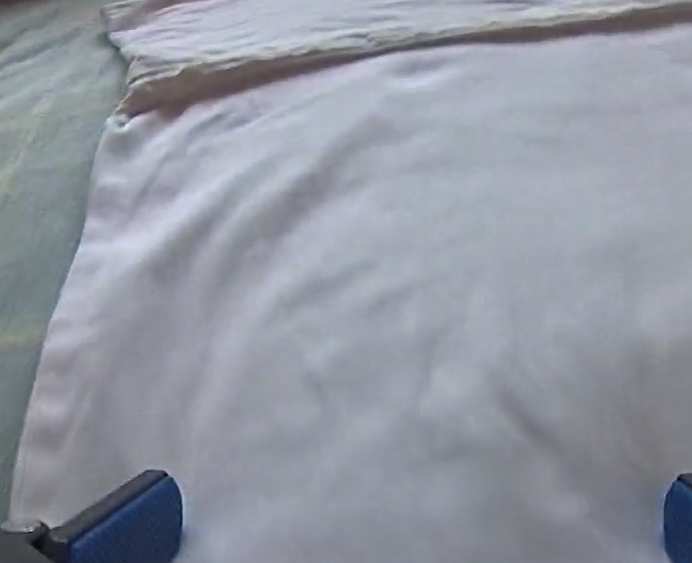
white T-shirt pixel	(433, 249)
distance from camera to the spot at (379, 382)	17.0 centimeters
